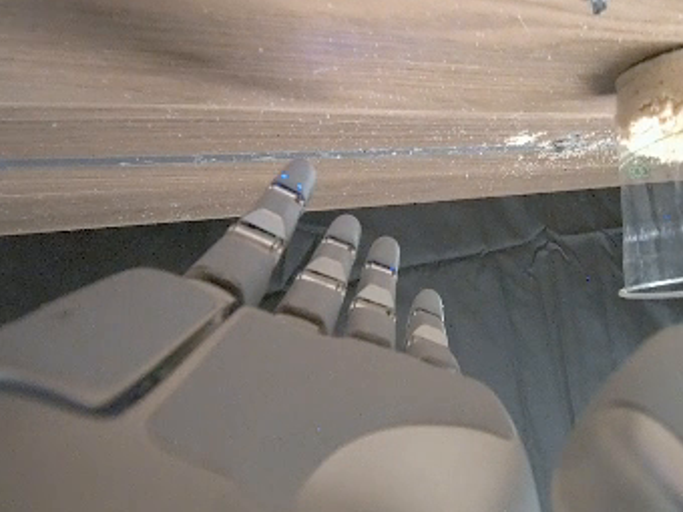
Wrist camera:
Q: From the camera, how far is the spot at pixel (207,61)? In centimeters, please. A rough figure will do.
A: Approximately 19 cm.
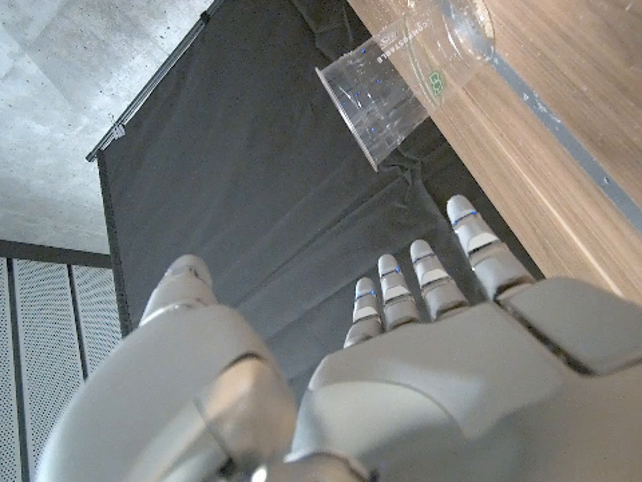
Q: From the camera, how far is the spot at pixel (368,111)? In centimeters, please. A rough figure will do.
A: Approximately 22 cm.
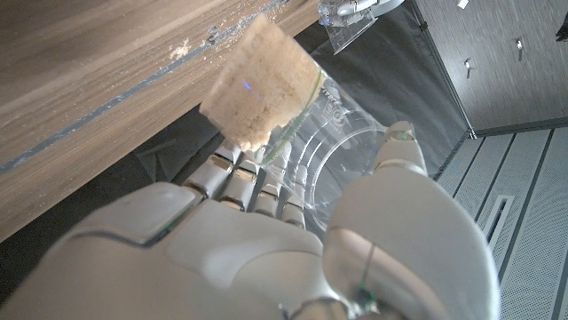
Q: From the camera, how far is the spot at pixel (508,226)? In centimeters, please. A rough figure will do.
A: Approximately 128 cm.
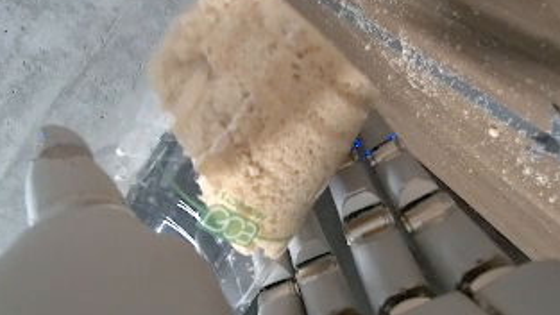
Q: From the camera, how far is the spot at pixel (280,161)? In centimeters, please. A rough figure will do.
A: Approximately 12 cm.
